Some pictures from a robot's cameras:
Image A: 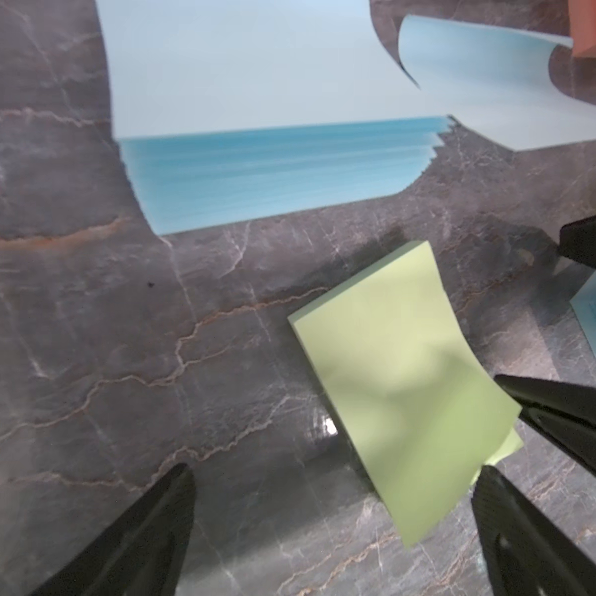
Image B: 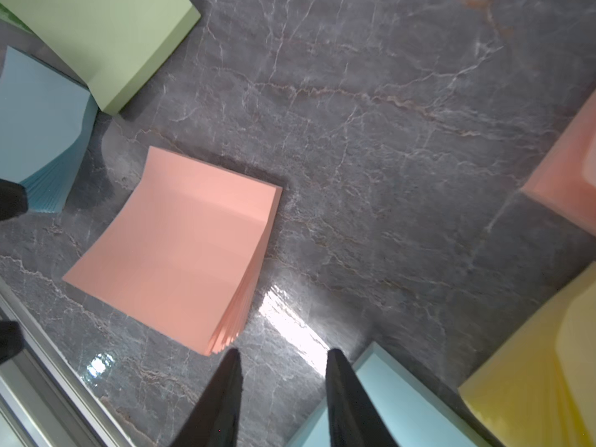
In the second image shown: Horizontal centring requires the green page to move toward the right.
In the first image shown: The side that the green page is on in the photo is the right.
